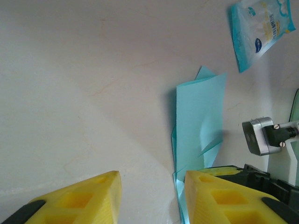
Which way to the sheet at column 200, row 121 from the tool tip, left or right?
right
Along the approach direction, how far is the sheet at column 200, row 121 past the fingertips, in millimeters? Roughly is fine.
136
